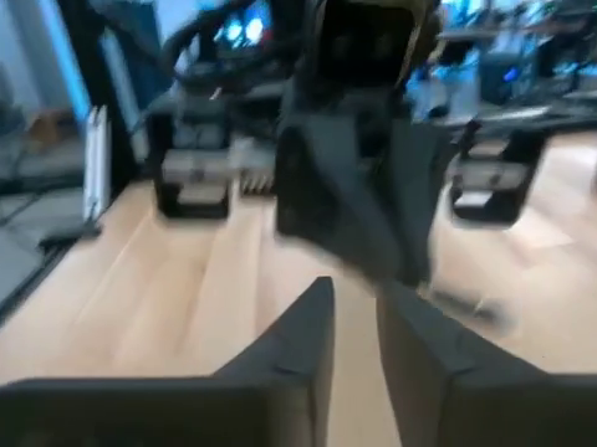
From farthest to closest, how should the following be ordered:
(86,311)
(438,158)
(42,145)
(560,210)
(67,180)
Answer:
1. (42,145)
2. (67,180)
3. (560,210)
4. (86,311)
5. (438,158)

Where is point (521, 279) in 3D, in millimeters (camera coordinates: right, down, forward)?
(167, 42, 290)

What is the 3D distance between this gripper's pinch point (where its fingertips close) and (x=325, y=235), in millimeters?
49

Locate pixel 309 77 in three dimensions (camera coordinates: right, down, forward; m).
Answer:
(0.005, -0.068, 0.188)

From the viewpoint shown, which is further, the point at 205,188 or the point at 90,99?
the point at 90,99

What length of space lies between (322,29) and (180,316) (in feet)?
0.719

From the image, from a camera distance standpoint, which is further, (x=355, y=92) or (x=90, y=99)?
(x=90, y=99)

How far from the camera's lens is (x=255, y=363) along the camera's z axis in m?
0.062

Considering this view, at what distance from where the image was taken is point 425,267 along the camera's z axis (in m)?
0.126

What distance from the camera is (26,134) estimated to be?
3.927 metres

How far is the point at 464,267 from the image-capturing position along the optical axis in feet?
1.029

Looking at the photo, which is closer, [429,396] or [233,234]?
[429,396]

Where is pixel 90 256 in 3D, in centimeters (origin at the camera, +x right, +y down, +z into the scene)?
(-20.3, 3.2, 40.4)

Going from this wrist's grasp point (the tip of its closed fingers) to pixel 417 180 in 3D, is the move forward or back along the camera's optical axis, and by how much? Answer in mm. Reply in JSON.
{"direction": "forward", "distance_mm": 40}

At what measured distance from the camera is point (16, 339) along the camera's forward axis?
11.66 inches

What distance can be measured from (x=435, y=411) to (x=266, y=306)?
9.39 inches

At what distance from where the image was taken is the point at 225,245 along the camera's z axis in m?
0.394

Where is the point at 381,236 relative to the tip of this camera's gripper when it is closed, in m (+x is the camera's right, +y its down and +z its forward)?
(0.010, -0.015, 0.020)

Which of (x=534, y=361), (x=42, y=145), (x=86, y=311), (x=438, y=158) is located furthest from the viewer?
(x=42, y=145)

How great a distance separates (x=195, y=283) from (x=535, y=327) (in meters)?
0.252

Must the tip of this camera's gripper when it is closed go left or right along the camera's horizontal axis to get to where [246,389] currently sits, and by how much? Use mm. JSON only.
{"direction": "left", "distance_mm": 21}

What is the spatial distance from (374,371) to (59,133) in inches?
187.43

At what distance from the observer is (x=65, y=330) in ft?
0.978

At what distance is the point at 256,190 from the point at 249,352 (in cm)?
12.4

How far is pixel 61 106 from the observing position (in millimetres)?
4184

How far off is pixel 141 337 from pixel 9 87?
4.389 meters

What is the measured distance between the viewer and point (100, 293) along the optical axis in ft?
1.115
